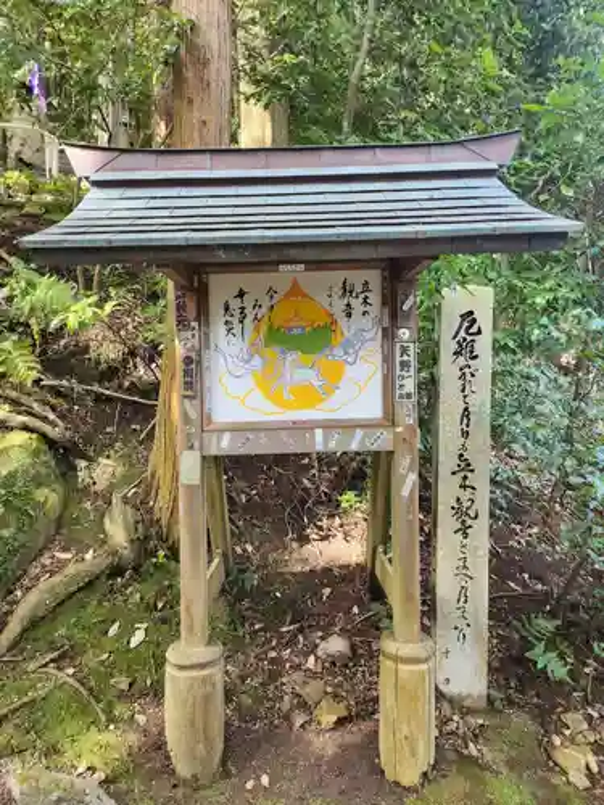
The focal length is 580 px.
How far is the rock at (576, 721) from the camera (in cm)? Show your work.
Edge pixels: (568, 711), (583, 733)
Actual span ≈ 17.1 cm
Span in the image = √((583 - 568)² + (733 - 711)²) = 27 px
Distance = focal length × actual span / span in the image = 580 × 17.1 / 27 = 367.3 cm
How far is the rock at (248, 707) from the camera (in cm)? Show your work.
Edge pixels: (247, 693), (247, 718)
Actual span ≈ 15.9 cm
Span in the image = 718 - 693 = 25 px
Distance = focal length × actual span / span in the image = 580 × 15.9 / 25 = 368.9 cm
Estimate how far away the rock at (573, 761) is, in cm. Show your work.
Edge pixels: (550, 755), (596, 759)
Actual span ≈ 27.8 cm
Span in the image = √((596 - 550)² + (759 - 755)²) = 46 px
Distance = focal length × actual span / span in the image = 580 × 27.8 / 46 = 350.5 cm
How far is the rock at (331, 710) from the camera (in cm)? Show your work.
Edge pixels: (313, 712), (349, 712)
Actual span ≈ 22.6 cm
Span in the image = 349 - 313 = 36 px
Distance = focal length × actual span / span in the image = 580 × 22.6 / 36 = 364.1 cm
